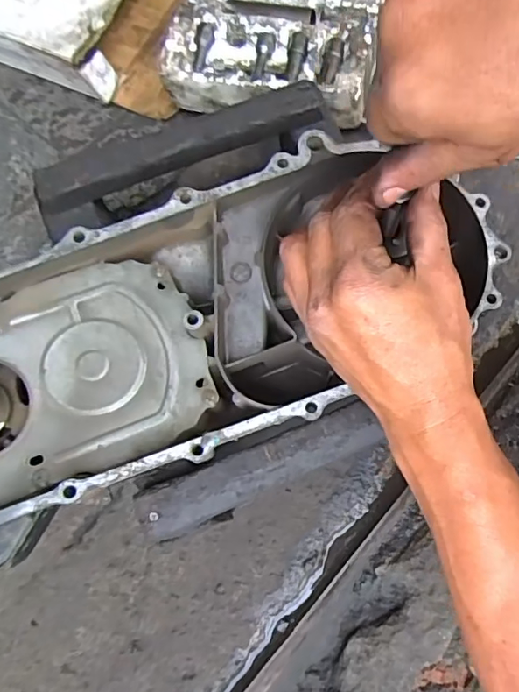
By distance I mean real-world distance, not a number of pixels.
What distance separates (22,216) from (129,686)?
485 mm

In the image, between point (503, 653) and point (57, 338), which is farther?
point (57, 338)

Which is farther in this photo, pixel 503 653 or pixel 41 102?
pixel 41 102

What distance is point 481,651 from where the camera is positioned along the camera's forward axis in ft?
0.762

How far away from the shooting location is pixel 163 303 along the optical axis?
13.93 inches

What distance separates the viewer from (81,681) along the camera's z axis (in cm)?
49.5

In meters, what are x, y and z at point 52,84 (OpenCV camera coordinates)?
(-0.220, -0.301, 0.691)

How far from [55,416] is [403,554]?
329 millimetres

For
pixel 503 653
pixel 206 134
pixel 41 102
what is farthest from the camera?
pixel 41 102

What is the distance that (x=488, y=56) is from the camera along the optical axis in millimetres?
164

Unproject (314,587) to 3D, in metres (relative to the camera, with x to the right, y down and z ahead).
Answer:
(0.061, 0.229, 0.479)

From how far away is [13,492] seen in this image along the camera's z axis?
33.3cm

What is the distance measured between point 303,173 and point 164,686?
447 millimetres

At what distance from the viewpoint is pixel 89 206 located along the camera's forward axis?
0.481m

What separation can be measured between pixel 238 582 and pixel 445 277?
14.49 inches

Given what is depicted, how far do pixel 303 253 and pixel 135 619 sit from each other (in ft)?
1.291

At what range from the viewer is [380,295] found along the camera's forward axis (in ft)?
0.756

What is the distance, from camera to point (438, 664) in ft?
1.485

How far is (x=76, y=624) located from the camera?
20.04 inches

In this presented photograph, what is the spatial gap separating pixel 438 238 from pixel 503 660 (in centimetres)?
21.0

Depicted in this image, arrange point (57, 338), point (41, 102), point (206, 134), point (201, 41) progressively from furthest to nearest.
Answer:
point (41, 102)
point (201, 41)
point (206, 134)
point (57, 338)

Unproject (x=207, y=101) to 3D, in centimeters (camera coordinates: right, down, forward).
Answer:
(-3.9, -26.0, 59.5)
